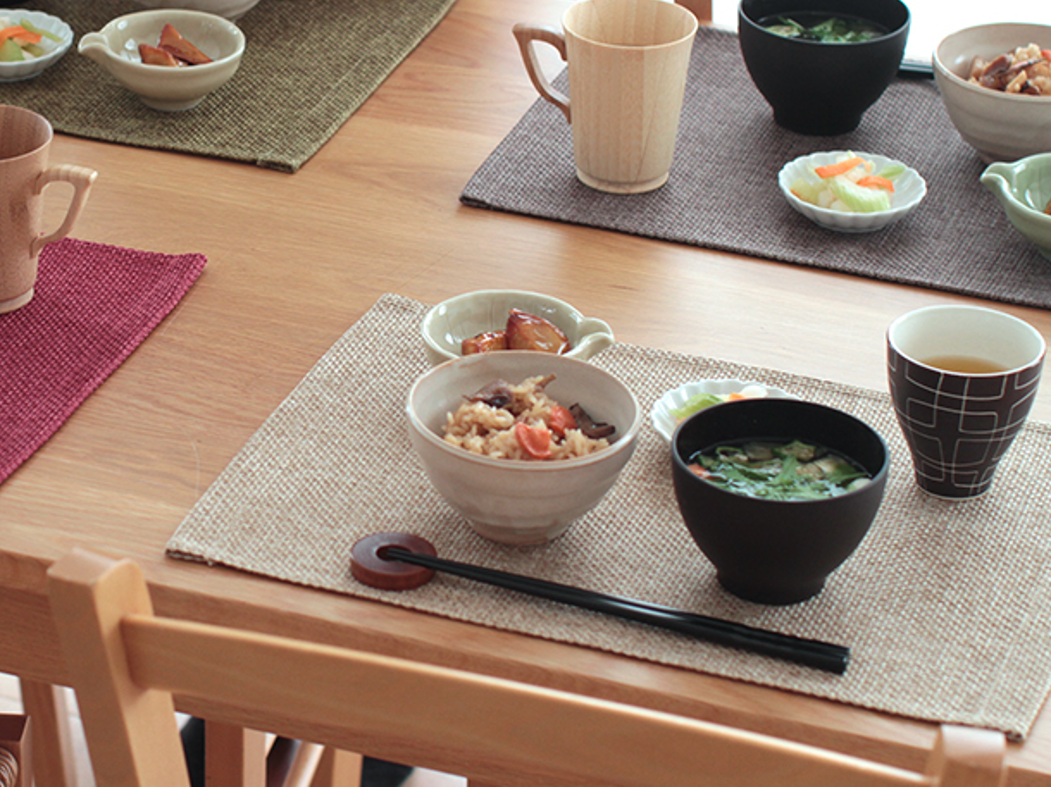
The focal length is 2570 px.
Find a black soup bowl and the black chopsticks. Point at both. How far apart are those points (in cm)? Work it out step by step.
Black soup bowl: pixel (776, 526), depth ≈ 119.6 cm
Black chopsticks: pixel (643, 612), depth ≈ 122.3 cm
Difference in the image plane ≈ 7.2 cm
Depth difference = 122.3 − 119.6 = 2.7 cm
Straight-line distance = √(difference in the image plane² + depth difference²) = √(7.2² + 2.7²) = 7.7 cm
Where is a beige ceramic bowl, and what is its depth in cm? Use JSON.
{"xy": [521, 483], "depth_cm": 123.8}
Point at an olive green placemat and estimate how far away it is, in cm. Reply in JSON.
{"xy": [81, 95], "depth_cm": 174.1}
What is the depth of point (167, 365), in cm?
143.2
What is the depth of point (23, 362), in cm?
143.4
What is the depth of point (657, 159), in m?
1.590
